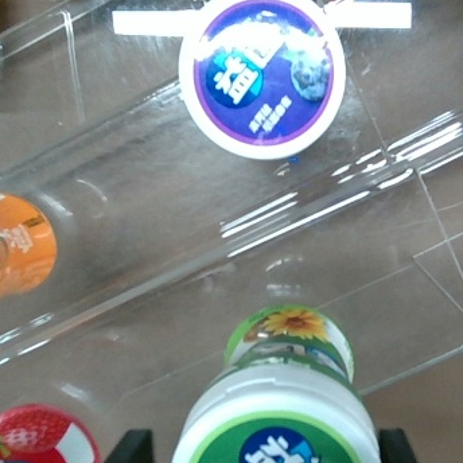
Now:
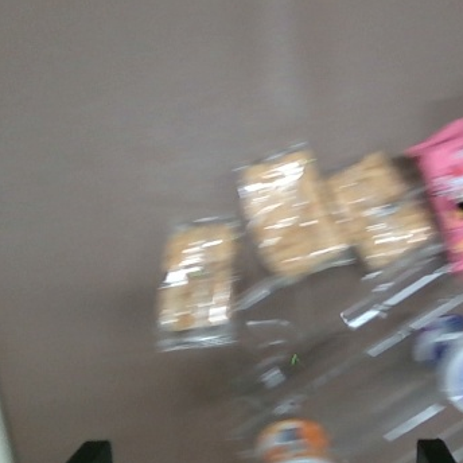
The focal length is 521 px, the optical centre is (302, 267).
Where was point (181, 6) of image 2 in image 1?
out of view
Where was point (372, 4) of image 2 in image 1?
out of view
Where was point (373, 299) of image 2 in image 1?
hidden
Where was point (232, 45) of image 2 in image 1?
out of view
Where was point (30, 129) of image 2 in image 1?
out of view
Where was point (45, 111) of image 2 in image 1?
out of view
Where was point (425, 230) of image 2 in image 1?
out of view
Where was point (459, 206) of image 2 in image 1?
out of view
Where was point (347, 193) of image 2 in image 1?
out of view
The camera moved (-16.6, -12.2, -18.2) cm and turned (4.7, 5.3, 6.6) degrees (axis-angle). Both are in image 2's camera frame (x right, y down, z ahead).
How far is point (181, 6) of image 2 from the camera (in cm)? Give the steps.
In image 1: out of view, so can't triangulate
Estimated depth ≈ 46.5 cm
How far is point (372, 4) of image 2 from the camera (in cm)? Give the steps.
In image 1: out of view, so can't triangulate
Estimated depth ≈ 47.9 cm
